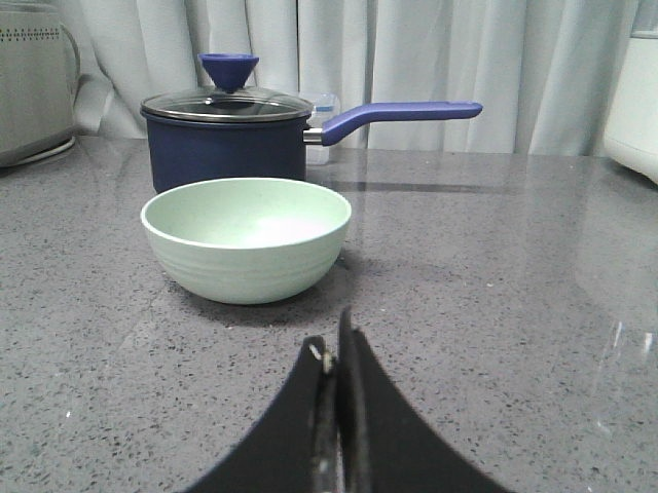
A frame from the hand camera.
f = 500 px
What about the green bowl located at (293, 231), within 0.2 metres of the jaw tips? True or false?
False
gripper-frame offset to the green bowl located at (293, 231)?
Left 0.027 metres; down 0.061 metres; forward 0.262 metres
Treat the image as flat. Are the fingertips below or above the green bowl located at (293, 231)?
Below
